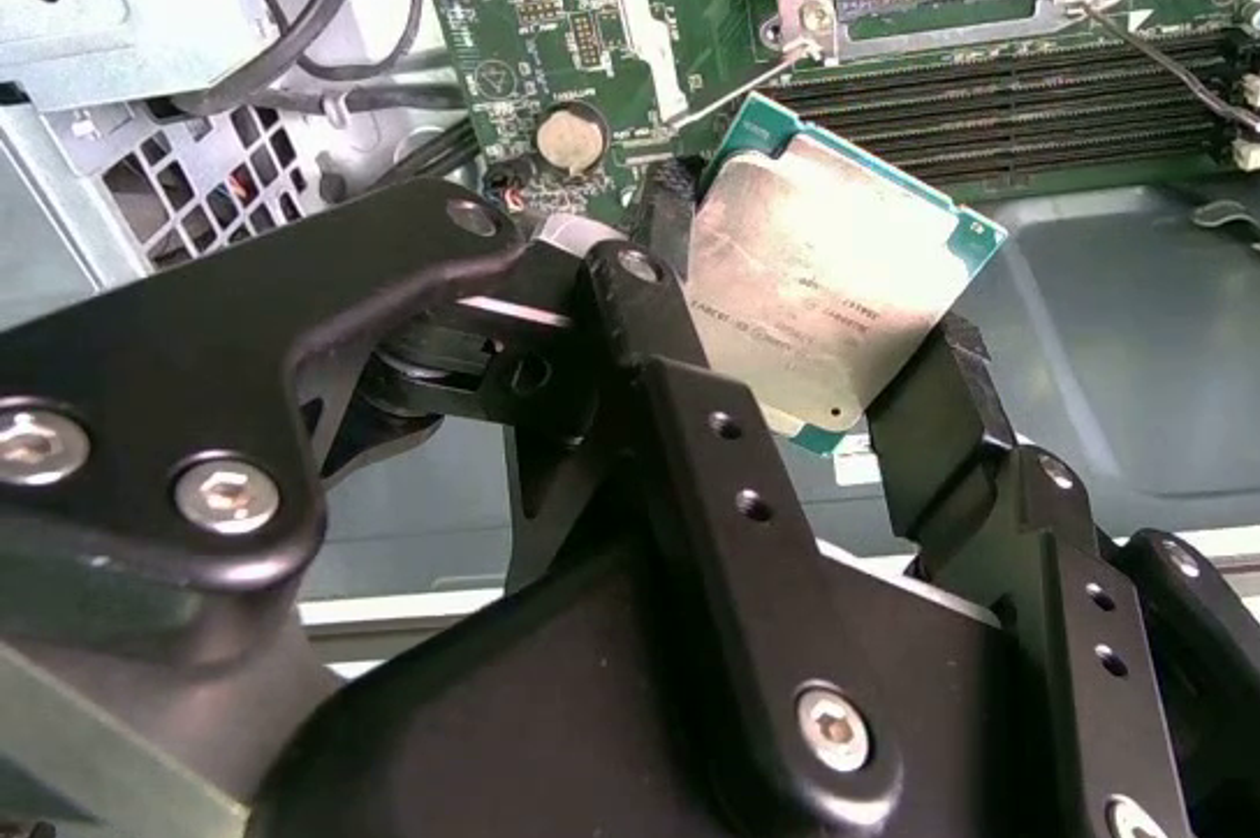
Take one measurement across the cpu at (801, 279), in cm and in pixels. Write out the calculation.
True size: about 4.2 cm
Endpoints: (693, 219), (918, 344)
Apparent size = sqrt((918 - 693)^2 + (344 - 219)^2) = 257 px
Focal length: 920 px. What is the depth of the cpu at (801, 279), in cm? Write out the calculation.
Depth = focal length * true size / apparent size = 920 * 4.2 / 257 = 15.0 cm
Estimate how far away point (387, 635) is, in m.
0.19
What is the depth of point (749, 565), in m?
0.07
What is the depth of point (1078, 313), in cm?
24.6
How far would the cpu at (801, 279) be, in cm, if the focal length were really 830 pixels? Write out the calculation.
Depth = focal length * true size / apparent size = 830 * 4.2 / 257 = 13.6 cm
